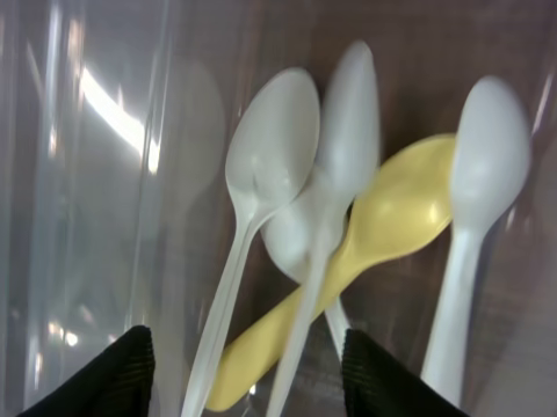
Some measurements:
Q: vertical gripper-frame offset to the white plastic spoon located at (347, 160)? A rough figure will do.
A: up by 3 centimeters
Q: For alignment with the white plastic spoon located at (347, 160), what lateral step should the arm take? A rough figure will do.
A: right by 4 centimeters
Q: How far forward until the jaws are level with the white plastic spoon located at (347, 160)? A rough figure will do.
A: ~7 centimeters
